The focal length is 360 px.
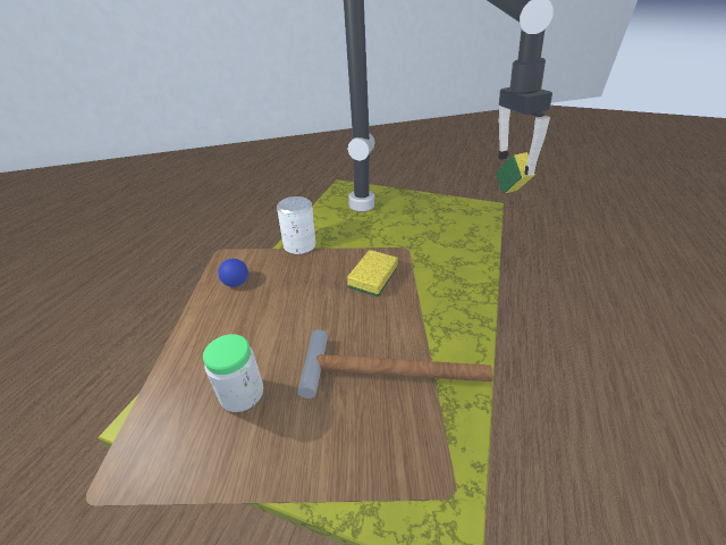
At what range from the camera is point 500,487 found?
3.230 ft

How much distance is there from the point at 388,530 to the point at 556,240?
1906mm

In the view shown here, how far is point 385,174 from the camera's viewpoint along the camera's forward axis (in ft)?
8.62

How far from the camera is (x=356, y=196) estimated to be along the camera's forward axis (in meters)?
0.95

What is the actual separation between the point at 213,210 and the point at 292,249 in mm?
1633

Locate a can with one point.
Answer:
[296,225]

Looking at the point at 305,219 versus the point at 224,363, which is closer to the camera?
the point at 224,363

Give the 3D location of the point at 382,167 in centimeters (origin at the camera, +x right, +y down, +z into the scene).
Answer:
(15.1, -79.6, 272.4)

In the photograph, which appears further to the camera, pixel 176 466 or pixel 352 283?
pixel 352 283

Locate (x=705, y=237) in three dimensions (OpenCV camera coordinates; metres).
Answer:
(1.864, -0.189, 1.957)

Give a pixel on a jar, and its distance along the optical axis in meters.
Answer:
(233,372), 0.459 meters

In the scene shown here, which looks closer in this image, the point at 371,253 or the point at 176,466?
the point at 176,466

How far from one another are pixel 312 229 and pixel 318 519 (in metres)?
0.54

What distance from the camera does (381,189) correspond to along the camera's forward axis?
1.07 meters

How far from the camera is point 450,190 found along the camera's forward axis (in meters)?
2.42

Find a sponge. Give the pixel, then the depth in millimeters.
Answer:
(372, 273), 709 millimeters

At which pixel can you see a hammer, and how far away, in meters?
(380, 367), 0.542 meters

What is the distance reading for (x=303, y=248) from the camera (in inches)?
31.32

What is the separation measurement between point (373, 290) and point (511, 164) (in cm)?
42.4

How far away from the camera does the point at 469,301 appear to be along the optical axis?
68.8 centimetres

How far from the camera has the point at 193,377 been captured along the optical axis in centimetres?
55.4
